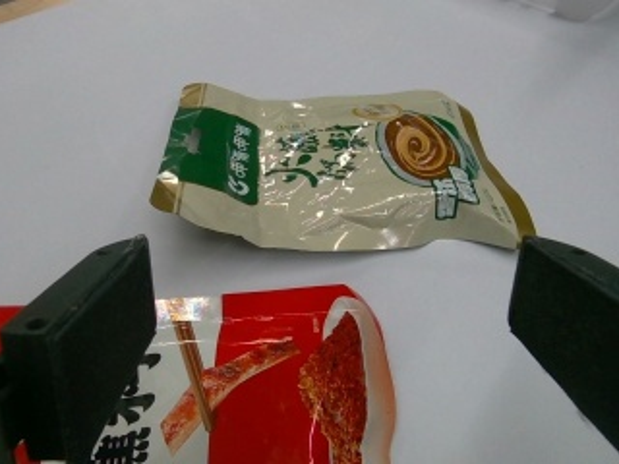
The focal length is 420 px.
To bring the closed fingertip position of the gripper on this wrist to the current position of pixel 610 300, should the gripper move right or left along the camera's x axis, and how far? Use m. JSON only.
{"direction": "right", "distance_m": 0.046}

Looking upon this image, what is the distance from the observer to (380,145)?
22.7 centimetres

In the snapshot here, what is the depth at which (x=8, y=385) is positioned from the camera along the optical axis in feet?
0.200

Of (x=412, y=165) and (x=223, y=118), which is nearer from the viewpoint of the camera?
(x=412, y=165)

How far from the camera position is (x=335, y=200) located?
20.7 cm

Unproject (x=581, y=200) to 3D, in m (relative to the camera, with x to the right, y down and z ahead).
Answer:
(0.145, -0.017, 0.231)

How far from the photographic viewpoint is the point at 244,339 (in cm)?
15.4

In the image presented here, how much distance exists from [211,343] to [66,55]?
10.44 inches

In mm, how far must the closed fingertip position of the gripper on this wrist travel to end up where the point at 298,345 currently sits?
52

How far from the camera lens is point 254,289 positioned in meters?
0.185

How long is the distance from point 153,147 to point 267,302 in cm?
12.9

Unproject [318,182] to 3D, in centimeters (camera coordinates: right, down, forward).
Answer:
(0.4, -2.5, 21.6)

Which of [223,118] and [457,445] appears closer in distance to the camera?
[457,445]

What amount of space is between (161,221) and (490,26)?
0.312 metres

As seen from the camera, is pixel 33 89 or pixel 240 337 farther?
pixel 33 89

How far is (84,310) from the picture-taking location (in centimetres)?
6.8

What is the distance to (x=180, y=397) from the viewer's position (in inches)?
5.52

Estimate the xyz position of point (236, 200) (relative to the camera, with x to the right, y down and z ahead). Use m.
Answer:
(-0.035, -0.015, 0.199)

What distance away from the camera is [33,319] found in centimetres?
6.3

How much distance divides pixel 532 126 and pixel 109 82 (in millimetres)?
278

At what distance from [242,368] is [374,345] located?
50 millimetres

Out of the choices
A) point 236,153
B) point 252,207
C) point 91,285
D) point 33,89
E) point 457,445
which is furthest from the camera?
point 33,89

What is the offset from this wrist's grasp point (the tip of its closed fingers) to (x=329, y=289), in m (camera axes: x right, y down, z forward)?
(0.005, 0.016, 0.058)

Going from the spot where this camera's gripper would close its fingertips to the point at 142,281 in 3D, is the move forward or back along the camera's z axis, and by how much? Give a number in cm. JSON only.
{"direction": "back", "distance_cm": 2.4}

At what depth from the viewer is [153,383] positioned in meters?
0.144

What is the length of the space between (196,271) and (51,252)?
2.78 inches

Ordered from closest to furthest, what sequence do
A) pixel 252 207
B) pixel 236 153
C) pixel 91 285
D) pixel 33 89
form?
pixel 91 285, pixel 252 207, pixel 236 153, pixel 33 89
